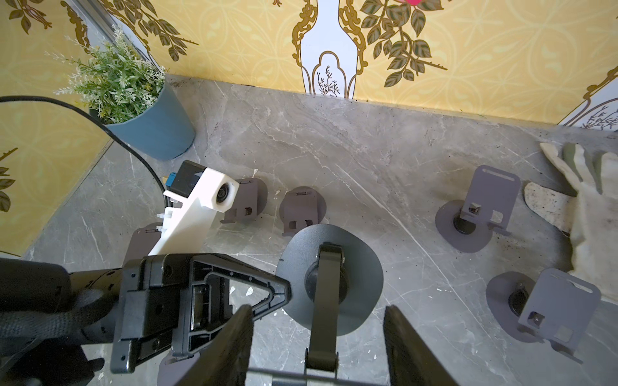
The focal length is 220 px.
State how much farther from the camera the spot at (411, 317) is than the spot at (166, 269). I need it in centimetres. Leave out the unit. 15.7
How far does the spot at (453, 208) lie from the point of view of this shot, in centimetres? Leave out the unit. 38.4
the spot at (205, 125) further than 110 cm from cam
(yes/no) No
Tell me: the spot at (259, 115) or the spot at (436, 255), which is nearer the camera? spot at (436, 255)
